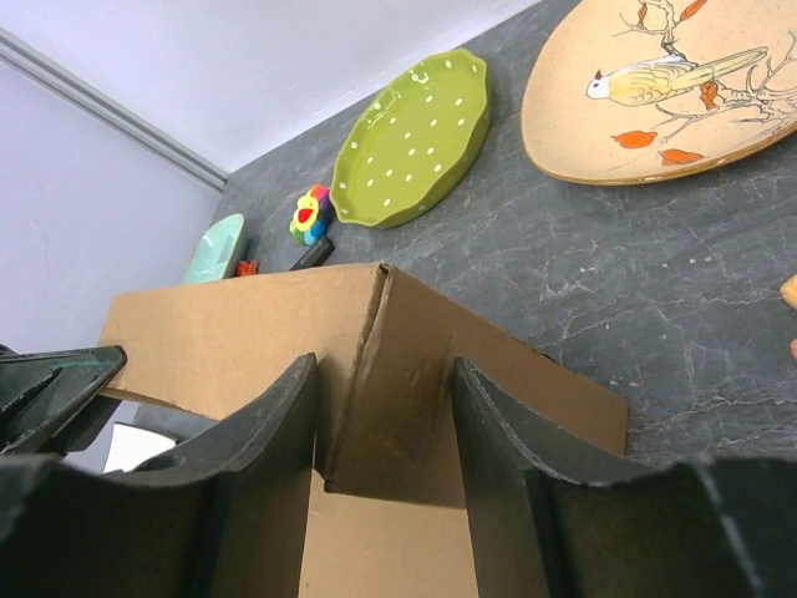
The bird plate @ column 649, row 90, compared to the box @ column 208, row 345, appears on the right side in the image.
Toward the box @ column 208, row 345, the bird plate @ column 649, row 90 must move in the image in this vertical direction: down.
the depth move for the bird plate @ column 649, row 90 to reach the box @ column 208, row 345, relative to the camera, is closer
